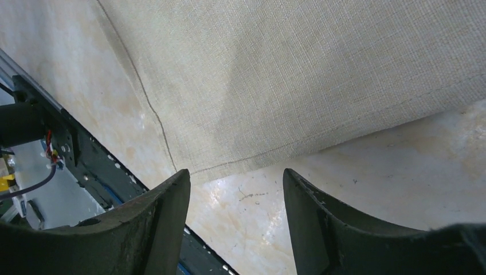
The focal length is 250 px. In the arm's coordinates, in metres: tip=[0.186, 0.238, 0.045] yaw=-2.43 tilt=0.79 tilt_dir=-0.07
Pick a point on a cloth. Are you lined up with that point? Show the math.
Cloth: pixel (269, 79)
Going straight down, the gripper lands at: (263, 156)
Offset right in the picture ≈ 0.003 m
Offset up in the picture ≈ 0.053 m
Picture right, in the arm's axes = (cos(yaw), sin(yaw)) = (cos(-2.43), sin(-2.43)) = (-0.757, -0.653)
Picture up, in the arm's axes = (-sin(yaw), cos(yaw)) = (0.653, -0.757)
Move = offset right × picture right + offset up × picture up = 0.003 × (-0.757, -0.653) + 0.053 × (0.653, -0.757) = (0.032, -0.042) m
Target = tip + move = (0.186, 0.238) + (0.032, -0.042) = (0.218, 0.196) m
Distance to move = √(0.032² + (-0.042)²) = 0.053 m
Lined up (within 0.02 m)? 0.053 ≥ 0.02, so no
